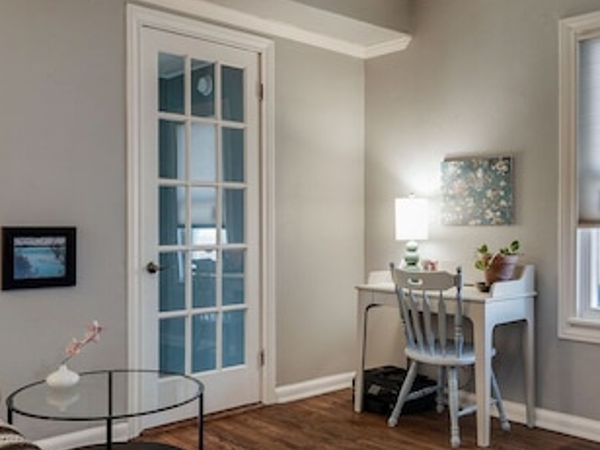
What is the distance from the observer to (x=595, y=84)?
11.1ft

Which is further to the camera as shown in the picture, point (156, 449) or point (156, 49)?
point (156, 49)

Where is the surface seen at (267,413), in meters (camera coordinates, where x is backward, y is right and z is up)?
(-3.91, -0.18, -1.11)

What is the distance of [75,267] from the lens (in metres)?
3.28

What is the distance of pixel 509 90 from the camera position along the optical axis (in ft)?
12.2

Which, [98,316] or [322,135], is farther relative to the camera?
[322,135]

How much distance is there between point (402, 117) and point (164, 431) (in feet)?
7.89

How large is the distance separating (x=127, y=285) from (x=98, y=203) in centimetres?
45

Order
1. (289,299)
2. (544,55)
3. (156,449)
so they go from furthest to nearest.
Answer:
(289,299) → (544,55) → (156,449)

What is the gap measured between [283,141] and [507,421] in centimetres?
211

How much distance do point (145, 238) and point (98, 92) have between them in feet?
2.57

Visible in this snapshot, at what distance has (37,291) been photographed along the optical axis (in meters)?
3.18

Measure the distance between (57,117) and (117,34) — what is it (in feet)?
1.80

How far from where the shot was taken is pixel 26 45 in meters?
3.16

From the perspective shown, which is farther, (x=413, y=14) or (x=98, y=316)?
(x=413, y=14)

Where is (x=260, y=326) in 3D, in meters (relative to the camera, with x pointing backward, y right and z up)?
(-4.08, -0.24, -0.62)

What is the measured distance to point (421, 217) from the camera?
4.01 m

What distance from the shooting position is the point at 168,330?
3677 mm

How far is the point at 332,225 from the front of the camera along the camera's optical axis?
14.5ft

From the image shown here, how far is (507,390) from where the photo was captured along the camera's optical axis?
3730mm

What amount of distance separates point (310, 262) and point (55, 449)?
1.84 meters

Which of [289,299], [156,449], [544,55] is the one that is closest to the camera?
[156,449]

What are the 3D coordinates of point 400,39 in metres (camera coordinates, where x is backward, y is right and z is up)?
(-4.29, 0.66, 1.21)
